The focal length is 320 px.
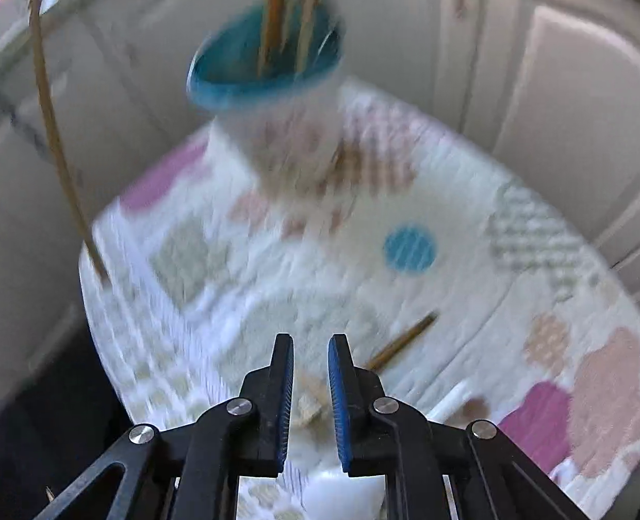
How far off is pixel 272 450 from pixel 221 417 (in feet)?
0.050

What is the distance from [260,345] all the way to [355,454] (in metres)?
0.177

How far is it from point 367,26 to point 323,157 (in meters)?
0.530

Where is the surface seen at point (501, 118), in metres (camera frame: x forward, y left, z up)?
(0.492, -0.349, 0.270)

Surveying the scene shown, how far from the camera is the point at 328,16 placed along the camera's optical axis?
0.192m

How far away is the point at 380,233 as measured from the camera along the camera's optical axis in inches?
10.17

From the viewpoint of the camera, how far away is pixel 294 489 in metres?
0.181

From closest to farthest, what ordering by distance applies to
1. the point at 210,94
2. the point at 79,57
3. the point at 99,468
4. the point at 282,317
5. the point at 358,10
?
1. the point at 99,468
2. the point at 210,94
3. the point at 282,317
4. the point at 79,57
5. the point at 358,10

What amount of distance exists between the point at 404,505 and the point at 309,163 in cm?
24.7

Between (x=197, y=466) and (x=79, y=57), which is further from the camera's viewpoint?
(x=79, y=57)

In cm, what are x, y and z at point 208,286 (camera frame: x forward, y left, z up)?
(25.9, 9.5, -2.3)

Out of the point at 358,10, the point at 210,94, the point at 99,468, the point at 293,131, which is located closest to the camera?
the point at 99,468

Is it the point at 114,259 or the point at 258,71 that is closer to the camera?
the point at 258,71

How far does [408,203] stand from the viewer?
0.874 ft

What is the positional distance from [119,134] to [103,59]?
7.05 inches

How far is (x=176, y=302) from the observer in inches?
10.09

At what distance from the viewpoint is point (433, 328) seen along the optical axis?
220mm

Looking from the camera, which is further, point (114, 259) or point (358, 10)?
point (358, 10)

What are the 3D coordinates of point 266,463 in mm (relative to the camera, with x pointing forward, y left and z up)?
(60, 12, -46)

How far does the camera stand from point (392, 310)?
0.230 meters

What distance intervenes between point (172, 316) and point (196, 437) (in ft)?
0.708

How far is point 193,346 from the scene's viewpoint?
237 millimetres

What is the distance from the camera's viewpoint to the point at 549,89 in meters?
0.359
